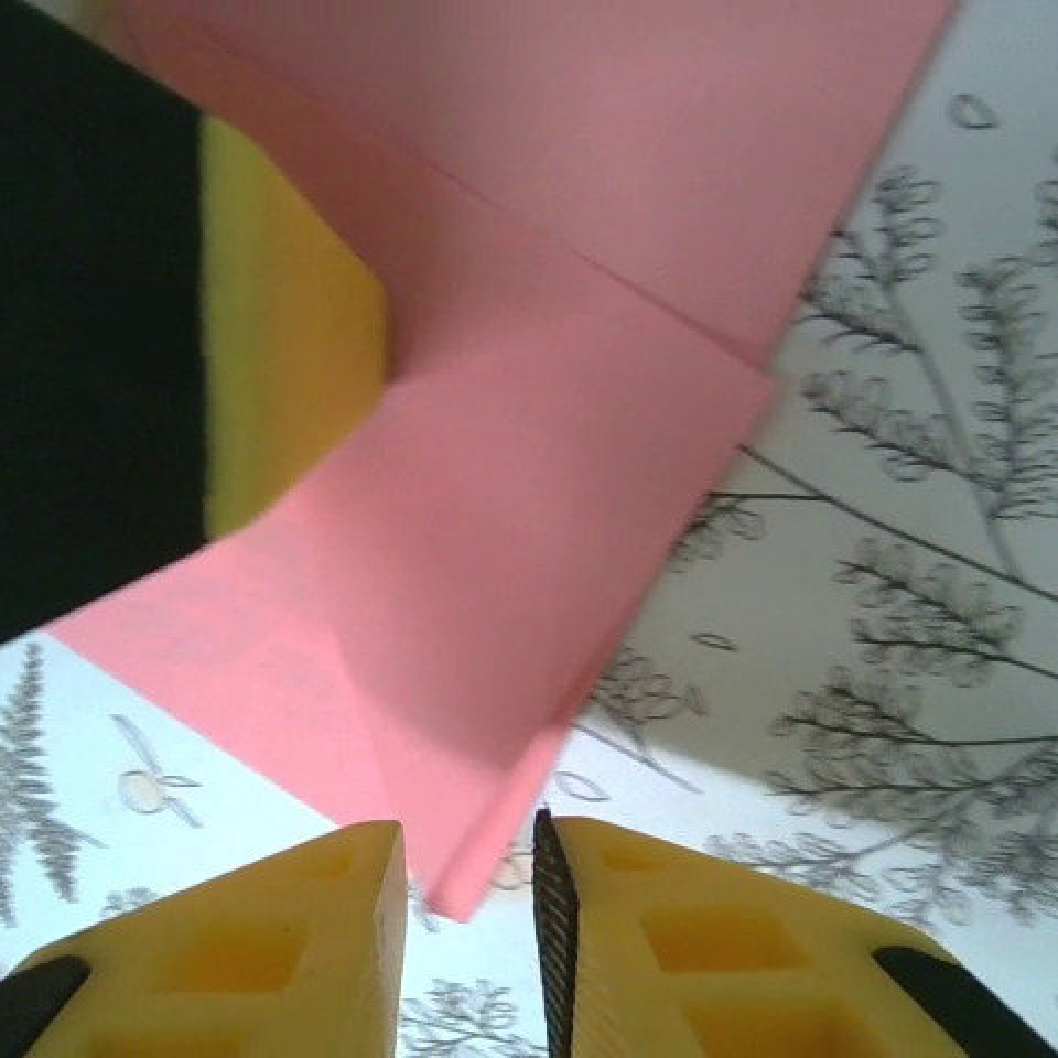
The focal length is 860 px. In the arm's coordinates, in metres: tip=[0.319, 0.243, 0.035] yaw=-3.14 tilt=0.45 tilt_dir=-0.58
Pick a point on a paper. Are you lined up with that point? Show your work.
Paper: pixel (481, 534)
Spot straight below the gripper: (539, 761)
Gap right in the image ≈ -0.007 m
Gap up in the image ≈ 0.031 m
Image right, in the arm's axes = (cos(yaw), sin(yaw)) = (cos(-3.14), sin(-3.14)) = (-1.000, -0.002)
Image up, in the arm's axes = (-sin(yaw), cos(yaw)) = (0.002, -1.000)
Move = gap right × image right + gap up × image up = -0.007 × (-1.000, -0.002) + 0.031 × (0.002, -1.000) = (0.007, -0.031) m
New position = tip + move = (0.319, 0.243) + (0.007, -0.031) = (0.326, 0.212) m
Distance to move = √(0.007² + (-0.031)²) = 0.032 m
Lined up (within 0.02 m)? 0.032 ≥ 0.02, so no
